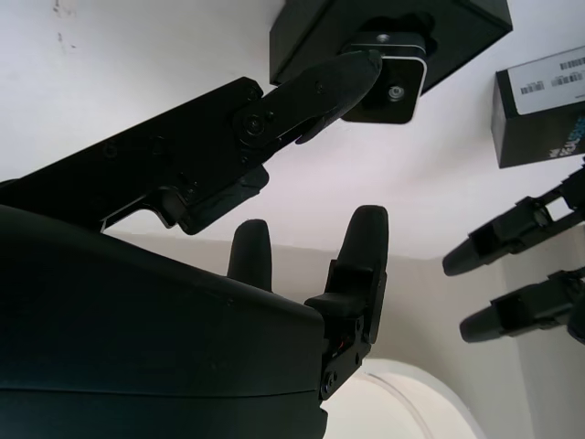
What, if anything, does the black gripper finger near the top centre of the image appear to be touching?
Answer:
It appears to be touching a small, rounded square device with a lens-like circle on its face.
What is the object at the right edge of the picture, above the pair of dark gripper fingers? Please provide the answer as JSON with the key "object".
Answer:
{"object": "dark box with a white label"}
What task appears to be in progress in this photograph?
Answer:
A robotic gripper appears to be handling a small camera-like device at a dark box.
Distance of the spot at pixel (428, 374) from the lens in mm? Digits only.
Answer:
790
I'm wondering how far the labelled carton located at (541, 100) is from the spot at pixel (38, 90). Answer in mm. Digits only.
Answer:
349
What's the depth of the spot at pixel (443, 208) in this frame in mm? Digits only.
Answer:
547
Estimate the camera's range to the labelled carton located at (541, 100). Answer in mm. Digits only.
Answer:
236
